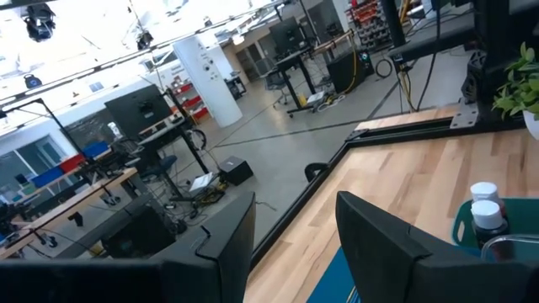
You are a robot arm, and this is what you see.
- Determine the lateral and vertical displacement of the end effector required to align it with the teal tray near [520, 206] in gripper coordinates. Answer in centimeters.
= right 31.0 / down 12.7
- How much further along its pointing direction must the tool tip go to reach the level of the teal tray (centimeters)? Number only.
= 20.9
